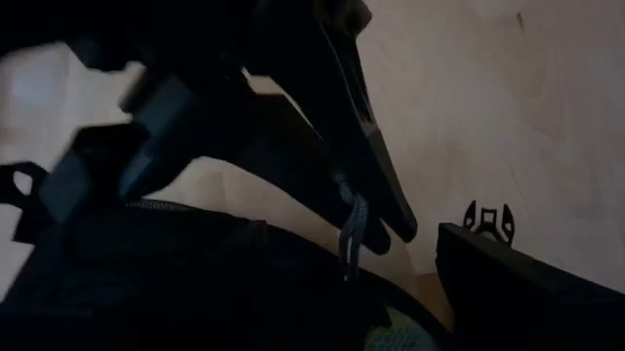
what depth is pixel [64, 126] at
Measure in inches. roughly 14.1in
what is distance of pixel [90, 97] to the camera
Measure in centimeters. roughly 35.6cm
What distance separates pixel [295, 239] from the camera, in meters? roughly 0.219m
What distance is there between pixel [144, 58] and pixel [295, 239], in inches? roughly 6.1in
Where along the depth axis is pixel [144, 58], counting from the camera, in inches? roughly 3.6in
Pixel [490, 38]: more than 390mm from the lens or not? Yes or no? no
